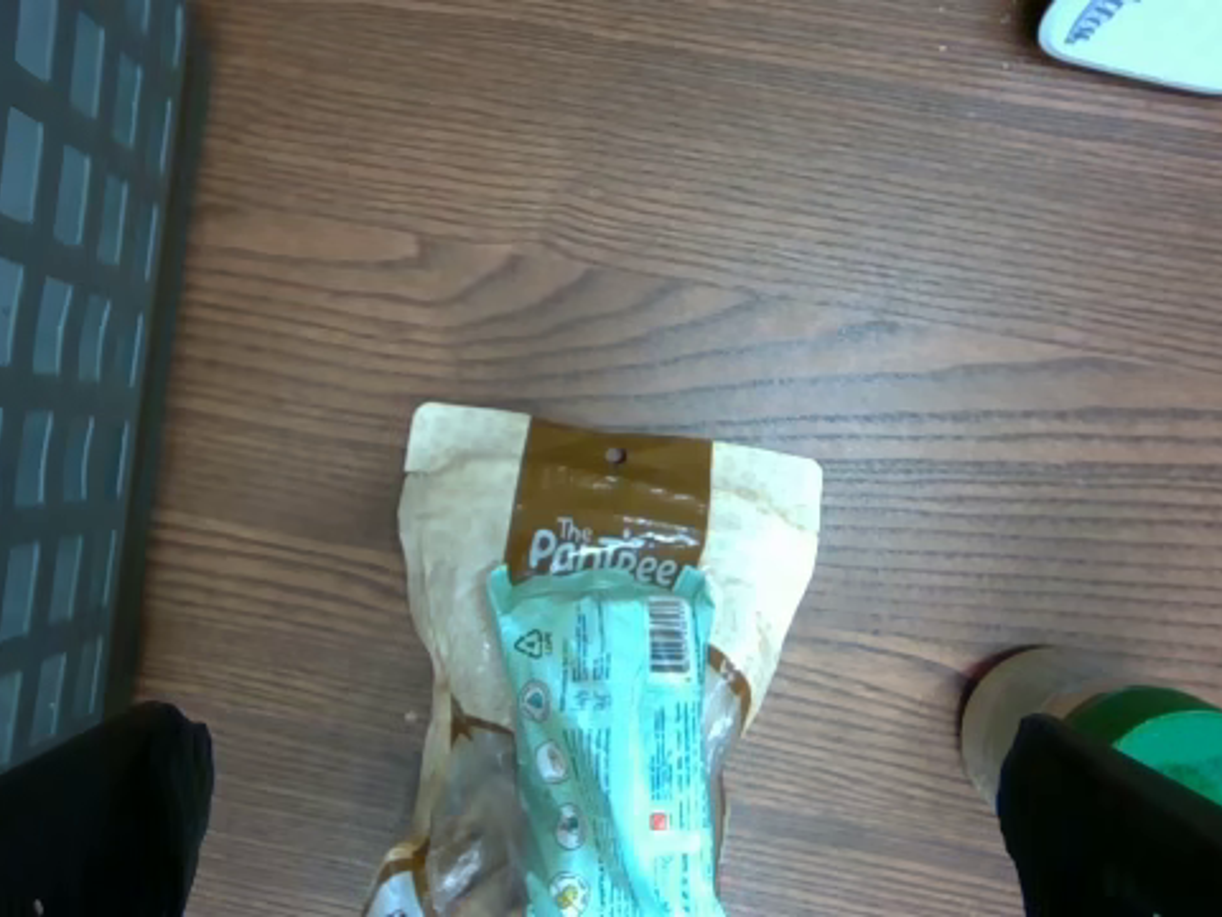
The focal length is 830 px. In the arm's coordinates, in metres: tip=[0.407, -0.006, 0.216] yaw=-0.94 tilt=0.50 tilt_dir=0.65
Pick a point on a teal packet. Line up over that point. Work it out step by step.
Teal packet: pixel (602, 632)
Spot straight below the gripper: (596, 584)
Offset right in the image ~ 0.002 m
Offset up in the image ~ -0.015 m
Image right, in the arm's axes = (cos(yaw), sin(yaw)) = (cos(-0.94), sin(-0.94)) = (0.590, -0.808)
Image up, in the arm's axes = (-sin(yaw), cos(yaw)) = (0.808, 0.590)
Move = offset right * image right + offset up * image up = 0.002 * (0.590, -0.808) + (-0.015) * (0.808, 0.590) = (-0.011, -0.010) m
Goal = tip + move = (0.407, -0.006) + (-0.011, -0.010) = (0.396, -0.016) m
Length of the move = sqrt((-0.011)**2 + (-0.010)**2) = 0.015 m
Lined up already (within 0.02 m)? 0.015 < 0.02, so yes
